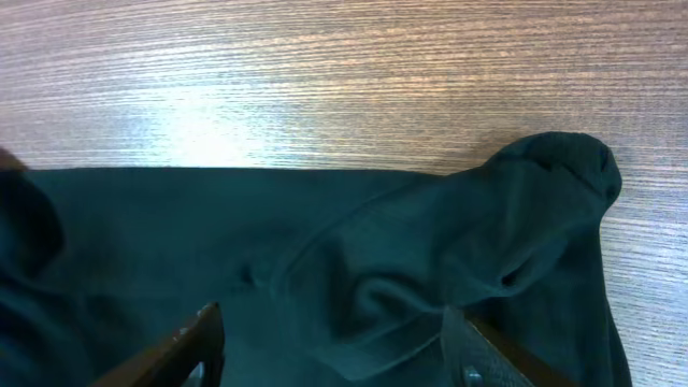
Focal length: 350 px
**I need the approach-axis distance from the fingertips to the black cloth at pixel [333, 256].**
9.7 cm

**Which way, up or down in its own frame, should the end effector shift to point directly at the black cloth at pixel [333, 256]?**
down

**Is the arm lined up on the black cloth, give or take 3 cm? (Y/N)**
N

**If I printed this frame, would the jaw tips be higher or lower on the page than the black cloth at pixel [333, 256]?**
lower

